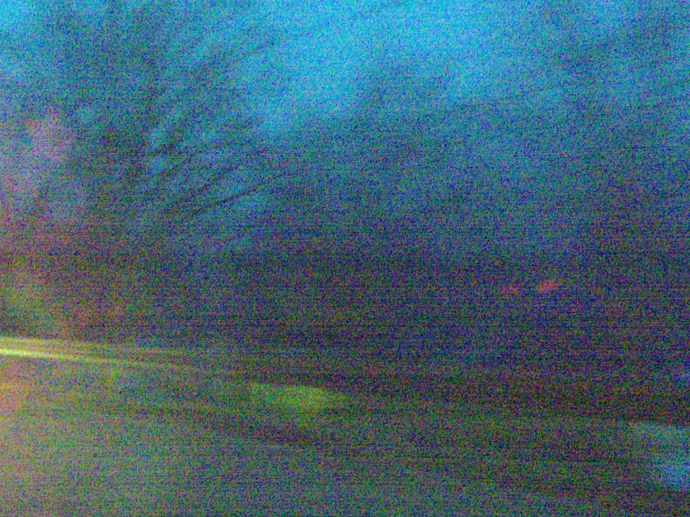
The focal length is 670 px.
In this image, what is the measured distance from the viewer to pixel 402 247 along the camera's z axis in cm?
2205

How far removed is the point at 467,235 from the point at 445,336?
385 cm

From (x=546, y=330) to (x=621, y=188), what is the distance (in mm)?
48551

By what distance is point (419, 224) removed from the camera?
21.8 m

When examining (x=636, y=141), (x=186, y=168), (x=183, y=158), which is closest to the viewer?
(x=636, y=141)

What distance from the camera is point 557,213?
24.7 meters

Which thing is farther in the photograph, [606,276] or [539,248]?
[539,248]

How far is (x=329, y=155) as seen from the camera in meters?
24.4

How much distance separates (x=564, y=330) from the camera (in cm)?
6293

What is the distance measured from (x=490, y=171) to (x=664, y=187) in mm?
5604

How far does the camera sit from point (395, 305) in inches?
879

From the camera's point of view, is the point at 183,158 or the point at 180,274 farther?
the point at 180,274

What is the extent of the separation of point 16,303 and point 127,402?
12.5 meters

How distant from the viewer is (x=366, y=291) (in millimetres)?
22681

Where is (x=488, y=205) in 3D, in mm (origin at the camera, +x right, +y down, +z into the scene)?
(5017, -1830, 25094)

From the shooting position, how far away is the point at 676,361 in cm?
8130

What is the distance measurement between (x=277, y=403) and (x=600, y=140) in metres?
13.0

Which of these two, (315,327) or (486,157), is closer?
(315,327)

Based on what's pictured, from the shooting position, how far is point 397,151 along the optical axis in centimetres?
2330

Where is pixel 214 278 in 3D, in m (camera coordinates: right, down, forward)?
(-6.84, 1.03, 34.74)

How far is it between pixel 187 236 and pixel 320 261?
14.3m

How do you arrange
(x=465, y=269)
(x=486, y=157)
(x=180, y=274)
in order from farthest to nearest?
(x=180, y=274) → (x=486, y=157) → (x=465, y=269)

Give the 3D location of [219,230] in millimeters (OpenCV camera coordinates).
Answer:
(-6806, -1479, 36030)
